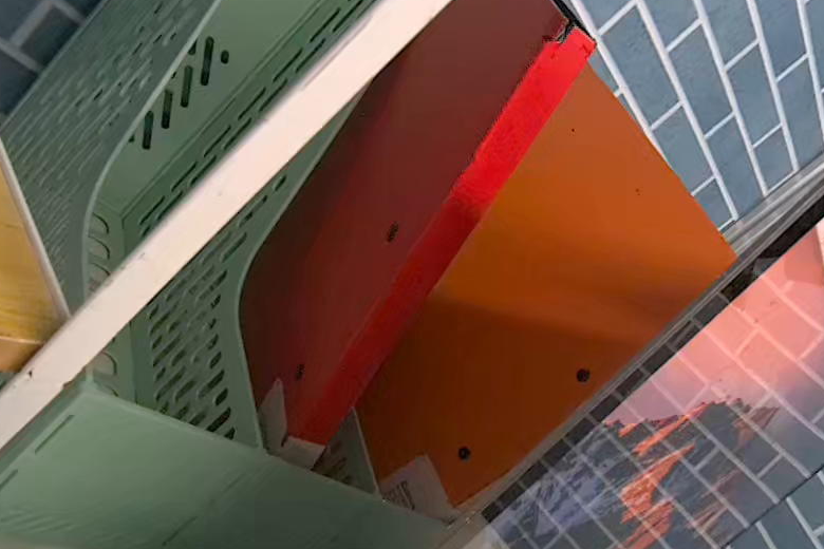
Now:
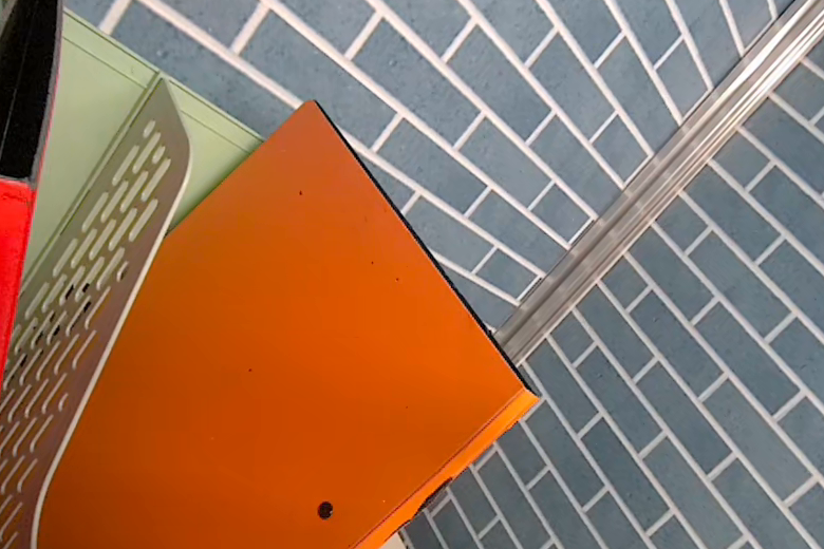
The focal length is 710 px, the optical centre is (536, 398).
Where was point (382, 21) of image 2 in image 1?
[634, 8]
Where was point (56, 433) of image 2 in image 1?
hidden
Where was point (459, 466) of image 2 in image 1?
hidden
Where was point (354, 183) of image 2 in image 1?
[621, 127]
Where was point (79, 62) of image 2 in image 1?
out of view
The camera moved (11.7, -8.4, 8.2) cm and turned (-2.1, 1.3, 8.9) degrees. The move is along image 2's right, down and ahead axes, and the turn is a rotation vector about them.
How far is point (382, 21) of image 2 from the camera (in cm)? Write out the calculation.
Same point in image 1: (634, 8)
Lens distortion: small, but non-square pixels can throw off triangulation
Estimated depth ~ 46.4 cm
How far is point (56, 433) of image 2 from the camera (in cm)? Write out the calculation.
Same point in image 1: hidden, so can't triangulate
Estimated depth ~ 35.5 cm
